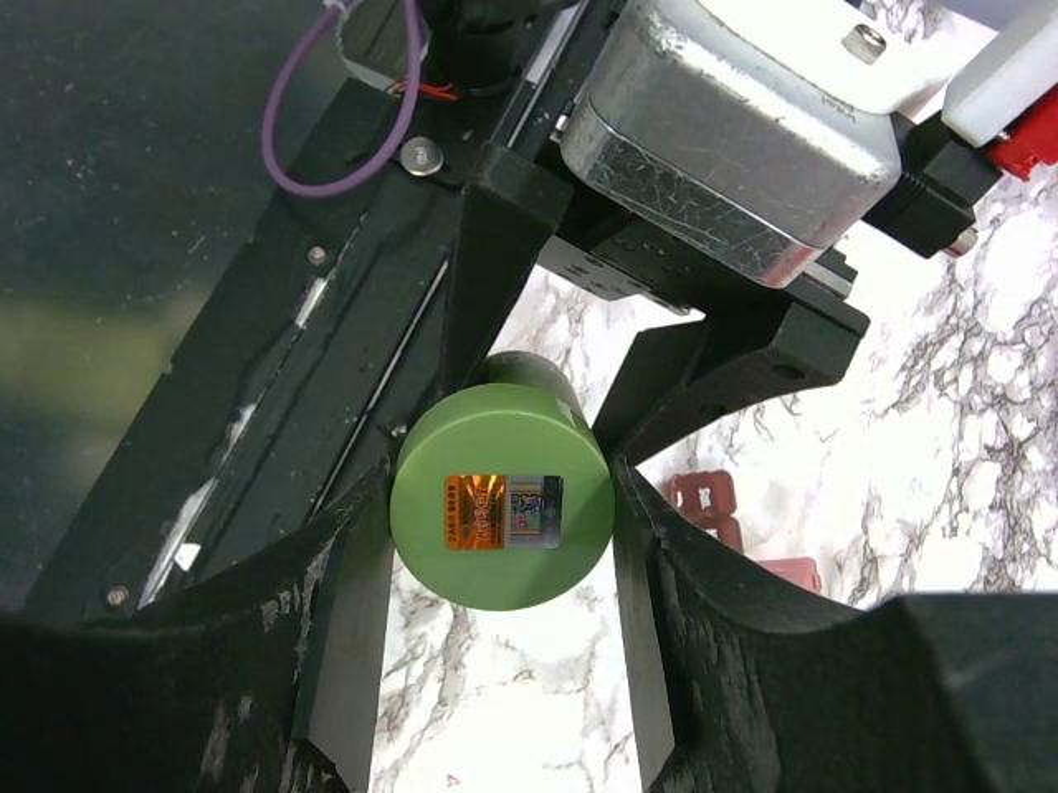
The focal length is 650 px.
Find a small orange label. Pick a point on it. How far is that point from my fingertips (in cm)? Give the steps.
Where the fingertips would meet: at (506, 485), depth ≈ 14.9 cm
Small orange label: at (475, 499), depth ≈ 13.8 cm
Forward = object depth - fingertip depth = 13.8 - 14.9 = -1.1 cm
Right of the fingertips ≈ -0.6 cm
Down from the fingertips ≈ 0.2 cm
Distance = √(forward² + right² + down²) = √((-1.1)² + (-0.6)² + 0.2²) = 1.3 cm
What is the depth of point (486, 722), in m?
0.380
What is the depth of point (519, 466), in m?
0.136
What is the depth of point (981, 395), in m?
0.461
